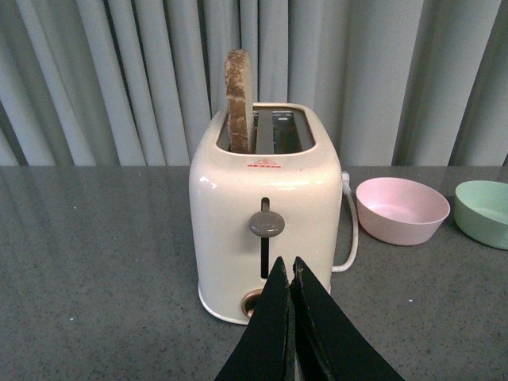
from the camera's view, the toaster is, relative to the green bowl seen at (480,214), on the left.
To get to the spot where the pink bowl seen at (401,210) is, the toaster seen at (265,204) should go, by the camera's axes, 8.3 in to the right, 0.7 in down and 9.7 in forward.
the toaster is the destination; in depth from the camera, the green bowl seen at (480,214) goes closer
